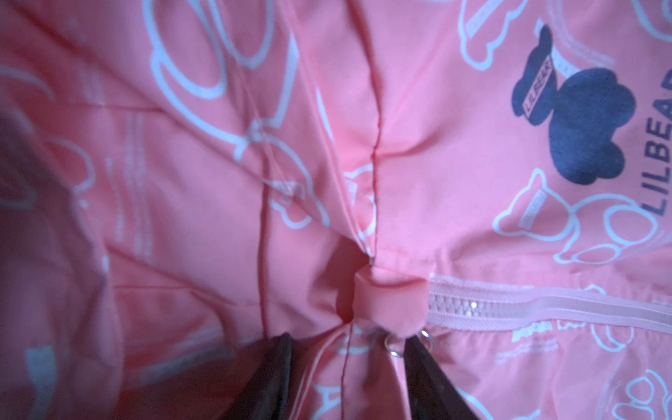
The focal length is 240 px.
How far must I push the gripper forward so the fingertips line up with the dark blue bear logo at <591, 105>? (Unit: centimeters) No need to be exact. 5
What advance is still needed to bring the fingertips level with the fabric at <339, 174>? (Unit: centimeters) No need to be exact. 1
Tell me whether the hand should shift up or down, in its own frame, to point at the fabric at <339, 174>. up
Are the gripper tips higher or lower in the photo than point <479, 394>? higher
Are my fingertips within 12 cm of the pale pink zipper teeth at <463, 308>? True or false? true
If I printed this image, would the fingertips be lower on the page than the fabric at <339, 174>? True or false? true
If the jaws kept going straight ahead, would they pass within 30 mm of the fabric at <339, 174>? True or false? false
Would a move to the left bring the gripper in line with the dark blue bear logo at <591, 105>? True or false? false
